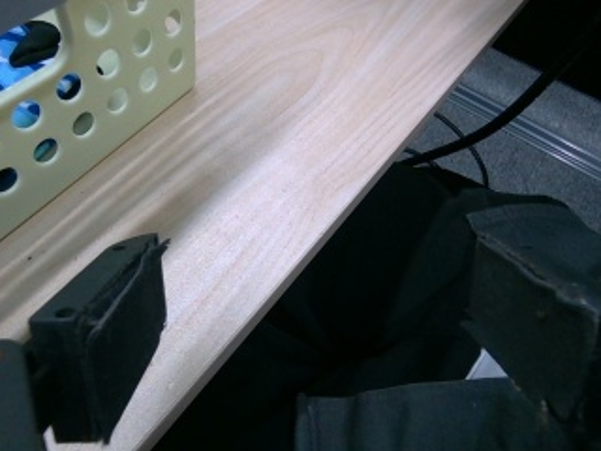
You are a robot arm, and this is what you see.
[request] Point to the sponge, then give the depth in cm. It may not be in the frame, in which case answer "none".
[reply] none
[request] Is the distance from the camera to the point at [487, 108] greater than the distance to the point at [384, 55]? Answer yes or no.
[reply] Yes
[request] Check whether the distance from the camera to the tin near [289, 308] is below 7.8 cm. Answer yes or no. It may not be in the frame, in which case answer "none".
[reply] none
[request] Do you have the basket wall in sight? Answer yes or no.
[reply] Yes
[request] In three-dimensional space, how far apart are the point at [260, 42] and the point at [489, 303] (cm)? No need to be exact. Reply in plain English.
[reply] Close to 17 cm.
